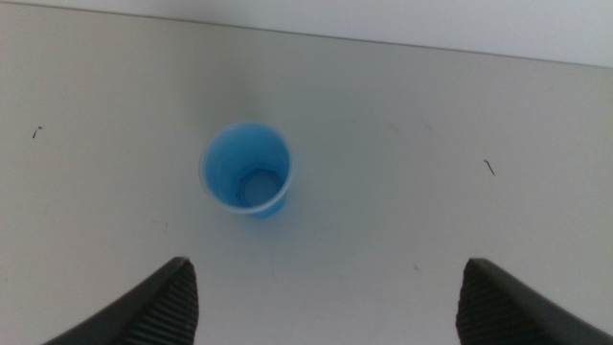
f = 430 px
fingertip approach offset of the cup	269 millimeters
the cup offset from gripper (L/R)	63 millimeters to the left
